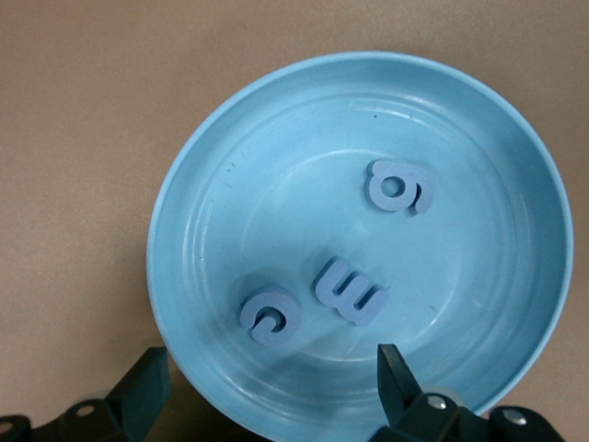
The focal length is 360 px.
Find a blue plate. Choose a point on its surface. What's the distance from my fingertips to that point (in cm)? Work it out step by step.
Where the fingertips would meet: pixel (273, 352), depth ≈ 16.4 cm
Blue plate: pixel (212, 212), depth ≈ 17.6 cm
Forward = object depth - fingertip depth = 17.6 - 16.4 = 1.2 cm
Right of the fingertips ≈ -3.1 cm
Down from the fingertips ≈ -6.5 cm
Total distance = √(forward² + right² + down²) = √(1.2² + (-3.1)² + (-6.5)²) = 7.3 cm
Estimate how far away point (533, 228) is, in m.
0.170
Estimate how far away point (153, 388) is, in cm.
13.2
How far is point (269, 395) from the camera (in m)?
0.193
